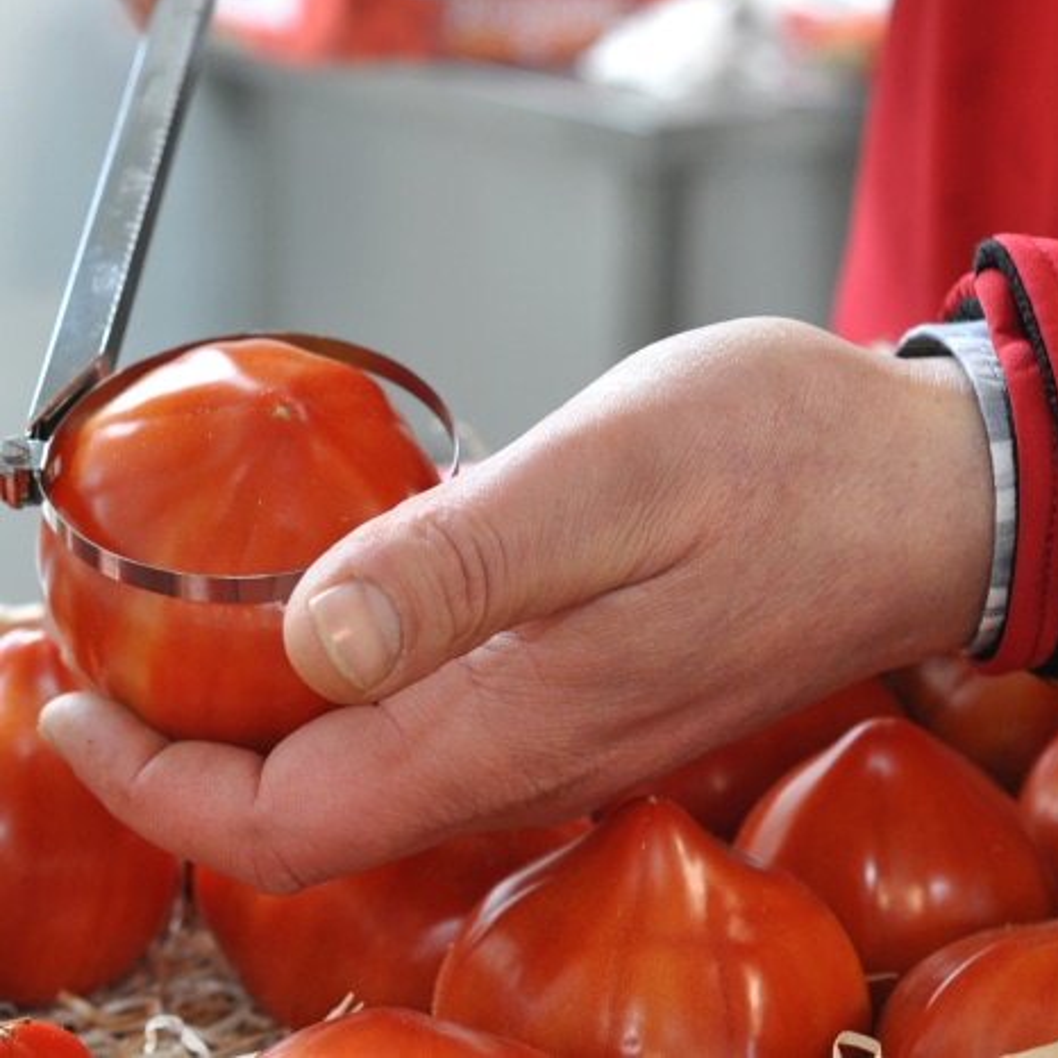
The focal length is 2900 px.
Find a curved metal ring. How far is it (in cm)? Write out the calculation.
Location: (203, 580)
Opposite edges: (85, 561), (402, 366)
Size in the image = √((402 - 85)² + (561 - 366)²) = 372 px
Actual size ≈ 7.4 cm
Depth = focal length × actual size / size in the image = 2900 × 7.4 / 372 = 57.7 cm
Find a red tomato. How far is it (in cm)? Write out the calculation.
Location: (652, 950)
Opposite edges: (457, 941), (857, 959)
Size in the image = √((857 - 457)² + (959 - 941)²) = 400 px
Actual size ≈ 7.7 cm
Depth = focal length × actual size / size in the image = 2900 × 7.7 / 400 = 55.8 cm
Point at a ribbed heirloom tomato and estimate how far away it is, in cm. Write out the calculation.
Location: (216, 511)
Opposite edges: (126, 702), (307, 353)
Size in the image = √((307 - 126)² + (702 - 353)²) = 393 px
Actual size ≈ 8.0 cm
Depth = focal length × actual size / size in the image = 2900 × 8.0 / 393 = 59.0 cm
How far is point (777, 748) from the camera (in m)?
0.68
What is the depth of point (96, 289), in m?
0.65
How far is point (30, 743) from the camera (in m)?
0.63
